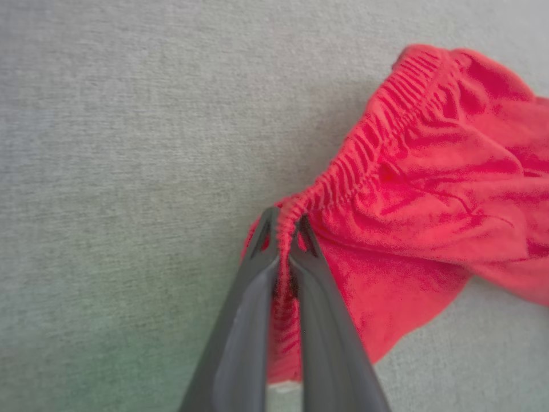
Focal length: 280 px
Judge whether the spot at 54,82 lies more than 50 mm away from the camera. yep
The spot at 334,74 farther than the spot at 76,260 by? Report lengths in millimeters. Roughly is fine. 61 mm
For this image, determine the depth of the spot at 492,367. Report lengths in millimeters. Roughly is fine. 172 mm
Depth check: is the spot at 436,320 in front of the spot at 185,60 from the camera's point of view? nope
What is the depth value of the gathered elastic waistband at 365,159? Report lengths in millimeters. Roughly is fine. 132 mm
Report the point-to-point distance between the gathered elastic waistband at 365,159 and the spot at 492,367. Report lengths in millimeters. Roughly is fine. 159 mm
How far off is the spot at 381,248 from whoever took this picture? Report lengths in millimeters. Roughly is fine. 139 mm
